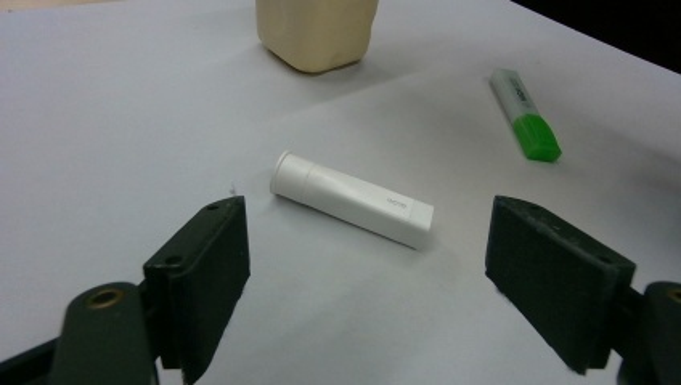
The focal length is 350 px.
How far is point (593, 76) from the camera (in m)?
0.390
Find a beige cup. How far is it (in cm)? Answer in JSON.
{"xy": [317, 32], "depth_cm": 26.8}
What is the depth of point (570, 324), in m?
0.072
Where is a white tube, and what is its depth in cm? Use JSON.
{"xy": [350, 199], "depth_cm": 18.7}
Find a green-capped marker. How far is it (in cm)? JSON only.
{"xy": [524, 113], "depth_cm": 28.4}
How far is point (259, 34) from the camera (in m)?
0.309
